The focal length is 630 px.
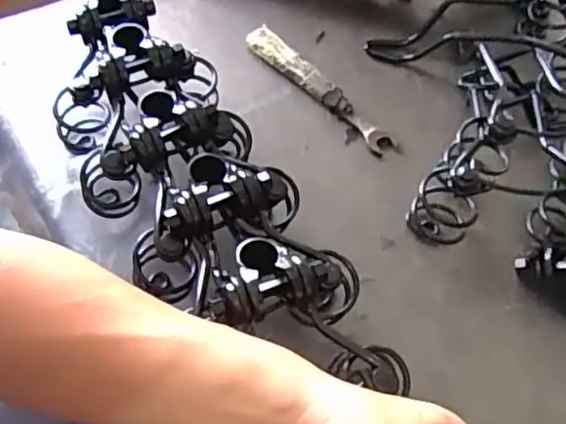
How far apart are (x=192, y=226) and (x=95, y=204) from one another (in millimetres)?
102

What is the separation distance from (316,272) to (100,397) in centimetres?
14.5

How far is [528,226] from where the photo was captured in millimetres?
502

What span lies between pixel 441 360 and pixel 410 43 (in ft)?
0.953

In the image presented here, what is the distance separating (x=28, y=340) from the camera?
0.289m

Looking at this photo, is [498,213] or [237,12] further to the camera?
[237,12]

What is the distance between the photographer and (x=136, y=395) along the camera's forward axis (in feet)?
0.985

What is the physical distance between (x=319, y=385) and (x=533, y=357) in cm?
21.3

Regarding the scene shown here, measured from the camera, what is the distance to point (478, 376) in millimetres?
443

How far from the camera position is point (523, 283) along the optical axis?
477mm

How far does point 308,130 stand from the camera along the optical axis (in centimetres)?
54.2

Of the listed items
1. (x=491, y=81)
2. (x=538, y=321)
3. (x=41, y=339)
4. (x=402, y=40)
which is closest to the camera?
(x=41, y=339)

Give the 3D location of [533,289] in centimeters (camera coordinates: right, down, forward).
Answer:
(17.7, 5.6, 47.4)

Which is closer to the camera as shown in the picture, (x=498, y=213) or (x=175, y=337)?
(x=175, y=337)

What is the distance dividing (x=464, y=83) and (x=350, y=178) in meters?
0.120

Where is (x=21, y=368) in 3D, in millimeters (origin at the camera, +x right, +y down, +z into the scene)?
(-127, 76, 292)

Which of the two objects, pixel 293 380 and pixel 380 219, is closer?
pixel 293 380

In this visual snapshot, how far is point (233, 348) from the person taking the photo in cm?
31.2

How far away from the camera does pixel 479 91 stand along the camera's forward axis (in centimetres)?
53.0

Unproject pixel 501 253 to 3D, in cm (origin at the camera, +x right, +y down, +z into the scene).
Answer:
(16.0, 3.1, 48.9)

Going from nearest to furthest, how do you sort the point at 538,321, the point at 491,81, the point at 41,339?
the point at 41,339, the point at 538,321, the point at 491,81

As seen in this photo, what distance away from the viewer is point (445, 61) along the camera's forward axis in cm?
58.6

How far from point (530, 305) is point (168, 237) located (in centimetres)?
26.4
